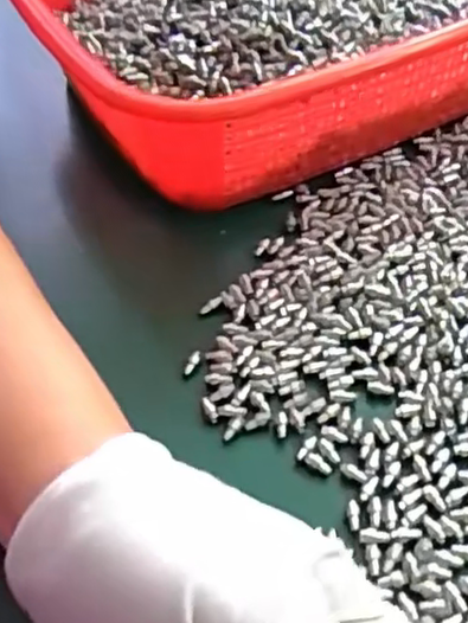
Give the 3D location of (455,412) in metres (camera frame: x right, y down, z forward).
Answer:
(0.080, 0.037, 0.287)

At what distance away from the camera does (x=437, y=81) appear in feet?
1.163

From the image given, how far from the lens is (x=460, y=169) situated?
366 millimetres

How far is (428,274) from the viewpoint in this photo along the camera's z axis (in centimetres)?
32.7

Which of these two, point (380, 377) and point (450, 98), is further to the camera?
point (450, 98)

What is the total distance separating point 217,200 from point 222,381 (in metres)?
0.093

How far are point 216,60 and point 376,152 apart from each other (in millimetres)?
86

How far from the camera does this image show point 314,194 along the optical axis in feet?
1.194

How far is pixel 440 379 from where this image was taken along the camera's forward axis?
11.65 inches

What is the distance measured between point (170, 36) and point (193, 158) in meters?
0.096

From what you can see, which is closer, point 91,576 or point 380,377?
point 91,576

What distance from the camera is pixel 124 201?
406 millimetres

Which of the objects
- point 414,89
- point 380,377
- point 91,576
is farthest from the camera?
point 414,89

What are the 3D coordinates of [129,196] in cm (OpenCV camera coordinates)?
(-5.1, -5.7, 40.0)

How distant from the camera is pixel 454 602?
245 mm

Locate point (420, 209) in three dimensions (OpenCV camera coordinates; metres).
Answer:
(0.083, -0.046, 0.352)

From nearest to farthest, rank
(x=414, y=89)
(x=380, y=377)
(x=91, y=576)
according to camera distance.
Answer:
(x=91, y=576) < (x=380, y=377) < (x=414, y=89)

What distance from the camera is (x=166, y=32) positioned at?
0.387 meters

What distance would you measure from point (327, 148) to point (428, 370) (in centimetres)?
11.6

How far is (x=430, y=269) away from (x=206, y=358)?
0.100m

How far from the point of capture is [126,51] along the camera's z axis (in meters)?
0.388

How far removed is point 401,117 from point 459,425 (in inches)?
6.05

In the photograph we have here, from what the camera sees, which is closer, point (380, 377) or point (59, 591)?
point (59, 591)
